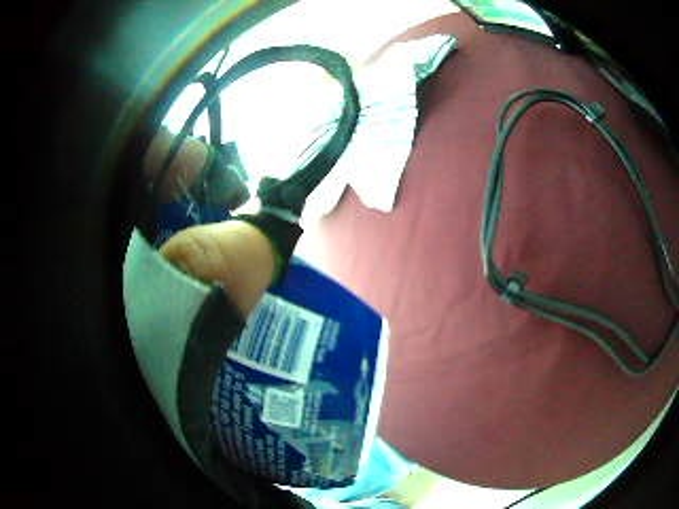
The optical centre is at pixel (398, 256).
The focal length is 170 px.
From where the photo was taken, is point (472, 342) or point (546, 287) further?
point (472, 342)

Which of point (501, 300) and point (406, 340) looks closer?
point (501, 300)

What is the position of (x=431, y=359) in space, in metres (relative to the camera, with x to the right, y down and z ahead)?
(0.026, 0.081, 0.119)

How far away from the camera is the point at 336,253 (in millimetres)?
215

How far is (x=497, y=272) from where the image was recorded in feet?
0.247

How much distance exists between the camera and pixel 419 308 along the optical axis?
128mm

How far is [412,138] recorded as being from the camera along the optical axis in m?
0.126

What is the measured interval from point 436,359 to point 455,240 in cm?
9.0

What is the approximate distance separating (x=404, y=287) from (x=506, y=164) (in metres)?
0.113

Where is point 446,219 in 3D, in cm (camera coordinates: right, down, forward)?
(3.2, -2.4, 11.0)

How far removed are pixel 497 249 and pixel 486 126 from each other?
82mm

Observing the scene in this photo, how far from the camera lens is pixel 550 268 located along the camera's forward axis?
0.065 m

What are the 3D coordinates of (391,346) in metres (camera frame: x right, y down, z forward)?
(-0.006, 0.085, 0.150)

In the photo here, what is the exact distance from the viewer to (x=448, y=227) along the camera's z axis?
110mm

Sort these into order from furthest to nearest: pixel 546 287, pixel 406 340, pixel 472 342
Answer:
1. pixel 406 340
2. pixel 472 342
3. pixel 546 287

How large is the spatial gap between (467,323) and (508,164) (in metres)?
0.099

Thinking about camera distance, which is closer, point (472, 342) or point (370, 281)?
point (472, 342)

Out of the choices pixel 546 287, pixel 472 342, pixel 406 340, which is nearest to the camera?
pixel 546 287

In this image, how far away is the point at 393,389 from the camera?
0.151m

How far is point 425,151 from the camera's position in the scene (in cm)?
11.9

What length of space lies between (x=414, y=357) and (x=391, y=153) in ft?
0.595

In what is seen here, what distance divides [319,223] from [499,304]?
0.852 feet

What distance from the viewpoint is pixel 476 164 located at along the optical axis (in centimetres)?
9.2
